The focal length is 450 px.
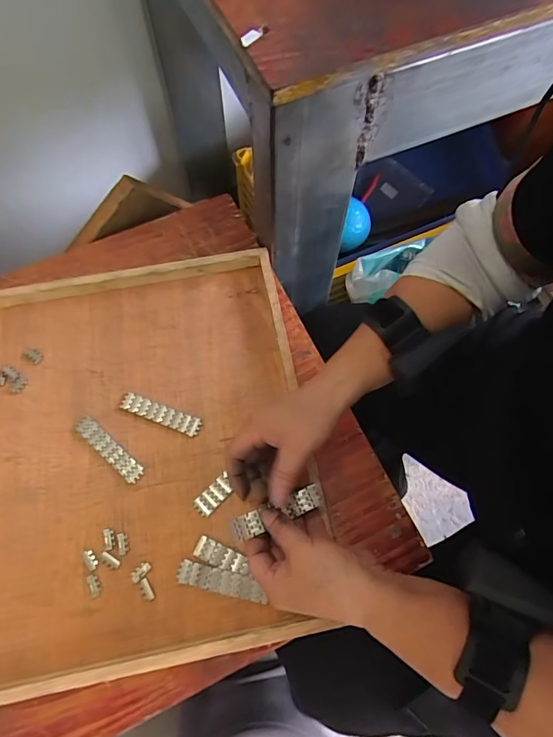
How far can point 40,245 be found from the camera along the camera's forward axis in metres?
1.043

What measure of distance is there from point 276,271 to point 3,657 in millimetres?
486

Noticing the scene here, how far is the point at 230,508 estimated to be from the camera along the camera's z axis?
0.437 meters

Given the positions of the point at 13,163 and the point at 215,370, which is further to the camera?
the point at 13,163

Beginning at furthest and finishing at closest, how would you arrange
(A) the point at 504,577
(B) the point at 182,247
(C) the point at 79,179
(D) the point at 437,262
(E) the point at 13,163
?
1. (C) the point at 79,179
2. (E) the point at 13,163
3. (B) the point at 182,247
4. (D) the point at 437,262
5. (A) the point at 504,577

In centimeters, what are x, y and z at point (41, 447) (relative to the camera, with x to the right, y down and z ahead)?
(-24.4, 8.2, 46.6)

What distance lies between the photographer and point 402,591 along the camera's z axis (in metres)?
0.311

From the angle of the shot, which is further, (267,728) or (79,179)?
(79,179)

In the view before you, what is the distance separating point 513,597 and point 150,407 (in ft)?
1.185

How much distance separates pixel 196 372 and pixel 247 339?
6.9cm

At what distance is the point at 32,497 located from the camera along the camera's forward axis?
447 millimetres

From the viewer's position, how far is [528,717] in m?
0.262

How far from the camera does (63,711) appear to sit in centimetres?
39.0

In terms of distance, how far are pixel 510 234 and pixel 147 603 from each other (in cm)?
44.4

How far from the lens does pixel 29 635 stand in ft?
1.325

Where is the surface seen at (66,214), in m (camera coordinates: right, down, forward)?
(-0.470, -0.345, 1.005)

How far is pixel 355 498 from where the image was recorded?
0.456 m

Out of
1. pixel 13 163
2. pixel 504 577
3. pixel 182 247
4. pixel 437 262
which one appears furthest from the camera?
pixel 13 163

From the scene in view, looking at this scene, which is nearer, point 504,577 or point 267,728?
point 504,577

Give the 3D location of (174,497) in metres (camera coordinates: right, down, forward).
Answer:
(-0.102, 0.129, 0.449)

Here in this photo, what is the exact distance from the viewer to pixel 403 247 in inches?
30.18

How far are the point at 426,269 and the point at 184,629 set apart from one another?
0.387 metres

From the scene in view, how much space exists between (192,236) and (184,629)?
0.442m
